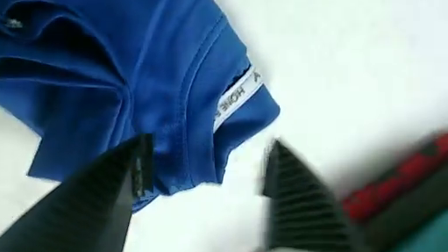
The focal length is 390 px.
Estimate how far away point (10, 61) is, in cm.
17.4
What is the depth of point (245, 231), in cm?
24.0
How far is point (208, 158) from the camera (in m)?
0.192
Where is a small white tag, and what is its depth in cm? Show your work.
Location: (237, 91)
Edges: (214, 120), (259, 72)
Apparent span = √((259 - 214)² + (120 - 72)²) = 66 px
Real span ≈ 3.2 cm
Depth = focal length · real span / apparent span = 390 · 3.2 / 66 = 18.9 cm
